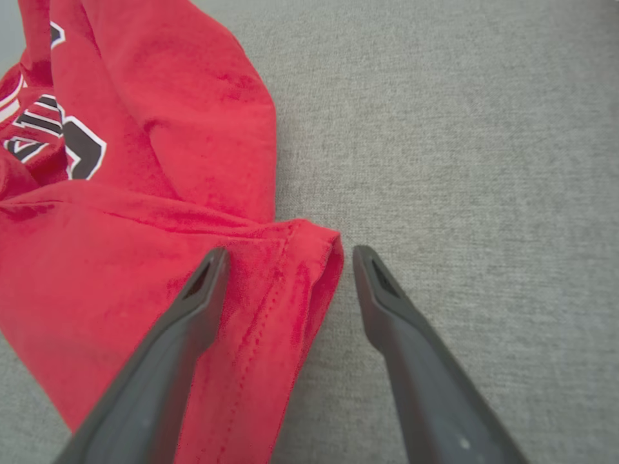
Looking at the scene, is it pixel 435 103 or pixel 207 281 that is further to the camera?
pixel 435 103

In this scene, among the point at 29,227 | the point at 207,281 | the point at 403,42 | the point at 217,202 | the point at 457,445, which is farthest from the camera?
the point at 403,42

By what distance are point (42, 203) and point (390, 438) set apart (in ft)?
0.579

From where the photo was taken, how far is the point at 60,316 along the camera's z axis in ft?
0.385

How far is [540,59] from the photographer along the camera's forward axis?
0.159 meters

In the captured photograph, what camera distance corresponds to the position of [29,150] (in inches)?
6.65

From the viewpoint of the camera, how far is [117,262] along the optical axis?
118 mm

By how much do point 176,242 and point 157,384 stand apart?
0.212 ft

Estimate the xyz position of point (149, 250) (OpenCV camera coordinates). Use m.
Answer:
(-0.061, 0.007, 0.117)

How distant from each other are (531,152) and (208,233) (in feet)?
0.432

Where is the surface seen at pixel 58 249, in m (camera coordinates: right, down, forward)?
(-0.111, 0.008, 0.129)

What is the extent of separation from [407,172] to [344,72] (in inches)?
3.10

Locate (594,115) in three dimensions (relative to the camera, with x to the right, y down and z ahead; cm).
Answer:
(11.8, -4.8, 13.7)

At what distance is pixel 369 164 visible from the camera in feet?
0.468

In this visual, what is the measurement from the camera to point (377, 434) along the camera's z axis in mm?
97

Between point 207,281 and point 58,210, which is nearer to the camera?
point 207,281

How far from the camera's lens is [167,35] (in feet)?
0.461

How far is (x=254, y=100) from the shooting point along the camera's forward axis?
0.481ft

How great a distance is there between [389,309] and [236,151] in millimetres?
90

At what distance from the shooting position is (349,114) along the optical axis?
16.0 centimetres

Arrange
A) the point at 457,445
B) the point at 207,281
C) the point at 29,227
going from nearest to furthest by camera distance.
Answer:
the point at 457,445 < the point at 207,281 < the point at 29,227

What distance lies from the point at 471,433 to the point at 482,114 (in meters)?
0.134

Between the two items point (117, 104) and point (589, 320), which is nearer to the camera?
point (589, 320)
